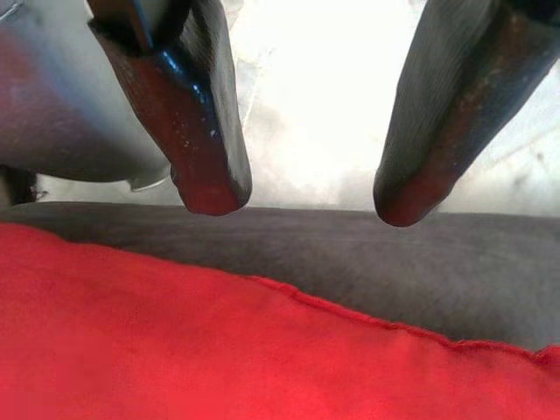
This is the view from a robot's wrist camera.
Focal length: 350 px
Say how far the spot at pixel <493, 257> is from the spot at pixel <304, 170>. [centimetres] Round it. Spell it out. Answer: Forty-one centimetres
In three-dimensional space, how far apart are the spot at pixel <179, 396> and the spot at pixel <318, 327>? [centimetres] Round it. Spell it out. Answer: Seven centimetres
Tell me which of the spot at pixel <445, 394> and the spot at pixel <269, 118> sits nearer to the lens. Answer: The spot at pixel <445, 394>
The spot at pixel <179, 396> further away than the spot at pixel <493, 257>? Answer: No
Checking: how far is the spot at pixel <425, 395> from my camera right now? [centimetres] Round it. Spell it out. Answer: Fifteen centimetres
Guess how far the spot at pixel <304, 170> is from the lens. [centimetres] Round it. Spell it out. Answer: Sixty-five centimetres
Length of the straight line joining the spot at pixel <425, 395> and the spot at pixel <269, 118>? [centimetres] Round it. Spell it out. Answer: Fifty-six centimetres
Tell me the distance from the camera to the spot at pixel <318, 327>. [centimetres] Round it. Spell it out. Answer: Seventeen centimetres
